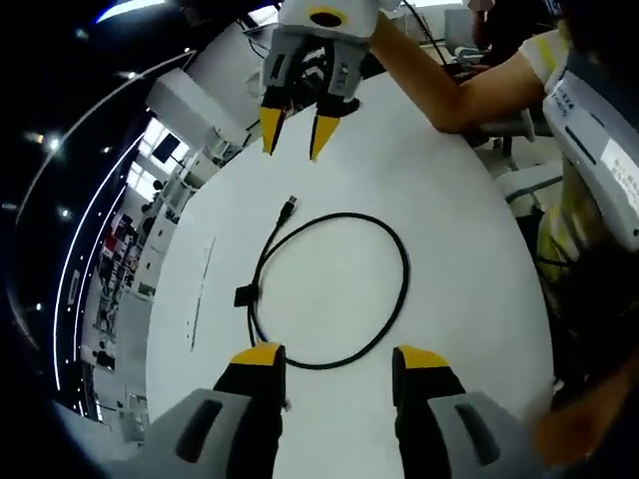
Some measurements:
### Which is the far one, point (422, 106) or point (492, 326)?
Point (422, 106).

### what is distance of the white round table at (449, 200) to the camera
A rough figure will do. Write numbers in words.
Twenty-two centimetres.

### camera to point (297, 358) distance pls
A rough figure will do. Write numbers in words.
Twenty-three centimetres.

### Depth of point (399, 240) from the viewer? A rough figure will do. Write numbers in words.
Twenty-three centimetres.

### If I'm looking through this camera, how far away is point (477, 195)? A rough figure will do. Write numbers in words.
Twenty centimetres.

